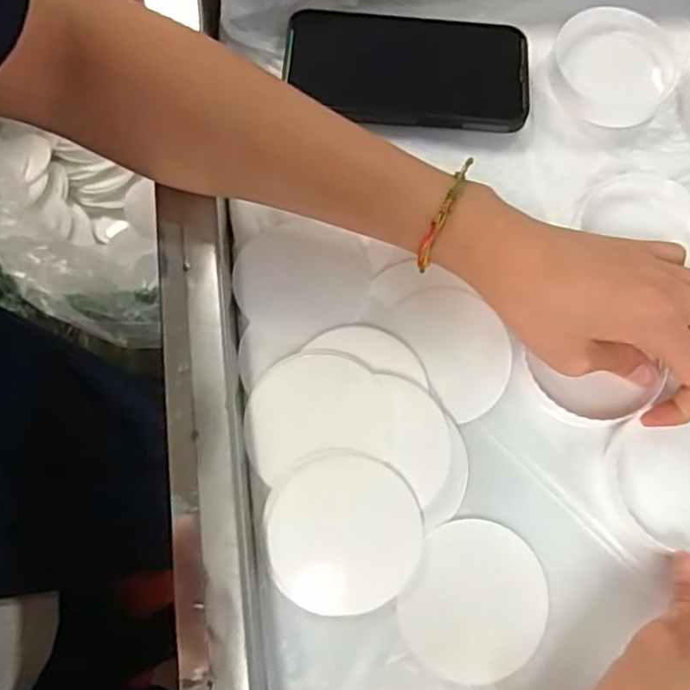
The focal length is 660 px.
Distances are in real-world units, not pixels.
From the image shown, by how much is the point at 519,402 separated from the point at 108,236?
61.3 cm

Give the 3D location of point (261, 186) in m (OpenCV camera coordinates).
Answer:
(-0.039, -0.075, 0.319)

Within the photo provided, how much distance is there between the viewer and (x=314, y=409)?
1.082ft

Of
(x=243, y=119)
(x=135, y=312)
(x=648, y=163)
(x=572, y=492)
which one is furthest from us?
(x=135, y=312)

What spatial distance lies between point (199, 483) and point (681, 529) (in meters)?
0.238

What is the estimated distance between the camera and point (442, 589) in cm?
31.4

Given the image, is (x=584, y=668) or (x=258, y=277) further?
(x=258, y=277)

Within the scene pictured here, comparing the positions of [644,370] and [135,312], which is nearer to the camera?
[644,370]

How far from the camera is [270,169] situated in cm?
30.8

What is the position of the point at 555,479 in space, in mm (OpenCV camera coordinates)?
(110, 71, 336)

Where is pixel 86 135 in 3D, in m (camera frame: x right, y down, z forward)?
(-0.120, -0.097, 0.318)

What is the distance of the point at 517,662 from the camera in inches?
11.85

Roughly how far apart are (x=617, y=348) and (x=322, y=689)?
8.67 inches

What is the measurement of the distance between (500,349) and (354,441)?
9.3 cm

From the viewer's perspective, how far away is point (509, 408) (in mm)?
343

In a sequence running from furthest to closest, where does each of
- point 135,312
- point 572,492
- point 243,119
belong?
point 135,312 → point 572,492 → point 243,119

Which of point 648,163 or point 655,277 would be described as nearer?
point 655,277

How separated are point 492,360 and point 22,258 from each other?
49.3 cm

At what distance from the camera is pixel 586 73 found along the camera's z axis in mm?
404

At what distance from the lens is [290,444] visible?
32.6 cm

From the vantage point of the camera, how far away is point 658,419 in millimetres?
326

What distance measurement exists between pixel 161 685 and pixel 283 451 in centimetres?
18.2

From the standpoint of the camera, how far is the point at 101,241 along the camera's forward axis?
31.51 inches
